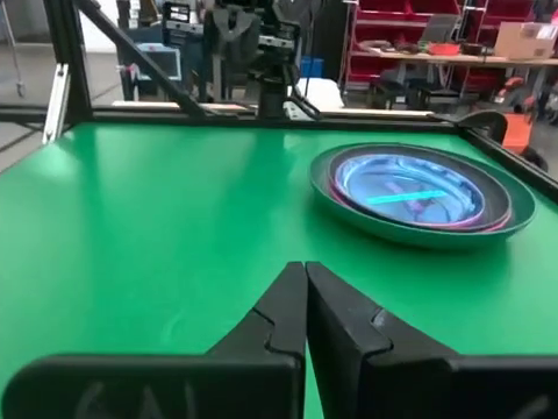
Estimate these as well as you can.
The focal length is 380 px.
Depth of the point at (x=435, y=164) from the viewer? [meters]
0.482 meters
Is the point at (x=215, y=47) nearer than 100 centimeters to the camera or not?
yep
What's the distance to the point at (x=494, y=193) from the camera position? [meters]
0.429 meters
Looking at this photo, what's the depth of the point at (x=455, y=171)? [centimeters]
47.5 centimeters
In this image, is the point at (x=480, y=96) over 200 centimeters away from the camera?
yep
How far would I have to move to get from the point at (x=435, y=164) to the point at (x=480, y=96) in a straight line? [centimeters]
323.5 centimeters
